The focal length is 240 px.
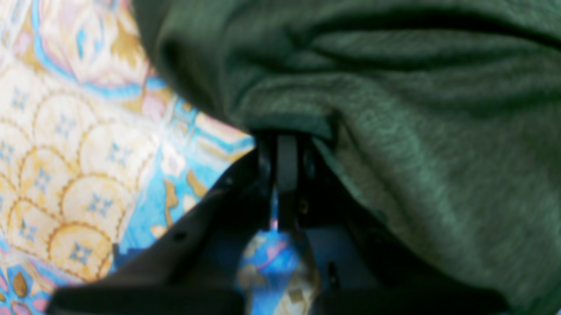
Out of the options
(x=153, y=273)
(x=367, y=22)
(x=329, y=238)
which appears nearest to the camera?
(x=153, y=273)

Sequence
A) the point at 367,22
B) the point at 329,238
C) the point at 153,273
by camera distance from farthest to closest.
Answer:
1. the point at 367,22
2. the point at 329,238
3. the point at 153,273

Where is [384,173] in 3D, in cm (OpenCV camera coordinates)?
(4.8, 0.7, 11.4)

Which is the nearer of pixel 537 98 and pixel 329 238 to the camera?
pixel 329 238

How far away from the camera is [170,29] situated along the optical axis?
10.1 centimetres

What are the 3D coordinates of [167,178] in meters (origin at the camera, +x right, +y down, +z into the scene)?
(-0.059, 0.009, 0.119)

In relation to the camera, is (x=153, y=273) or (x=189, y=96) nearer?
(x=153, y=273)

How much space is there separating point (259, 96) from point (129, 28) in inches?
2.65

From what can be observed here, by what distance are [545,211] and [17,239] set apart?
0.893ft

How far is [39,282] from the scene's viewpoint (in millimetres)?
125

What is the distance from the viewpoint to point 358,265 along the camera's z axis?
0.061 metres

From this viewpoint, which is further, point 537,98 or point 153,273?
point 537,98

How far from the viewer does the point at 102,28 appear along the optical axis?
0.352 feet

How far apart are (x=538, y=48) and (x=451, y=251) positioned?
0.105 metres

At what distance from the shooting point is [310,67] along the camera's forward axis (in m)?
0.110

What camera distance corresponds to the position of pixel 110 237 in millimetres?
122

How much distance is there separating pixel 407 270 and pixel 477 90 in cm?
10.1

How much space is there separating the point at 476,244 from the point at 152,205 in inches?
6.55

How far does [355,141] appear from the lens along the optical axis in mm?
112

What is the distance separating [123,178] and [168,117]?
0.039 m

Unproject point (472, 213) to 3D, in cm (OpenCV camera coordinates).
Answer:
(9.5, 2.7, 11.9)

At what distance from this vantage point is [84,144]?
115 mm

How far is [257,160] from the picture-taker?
9.3 centimetres
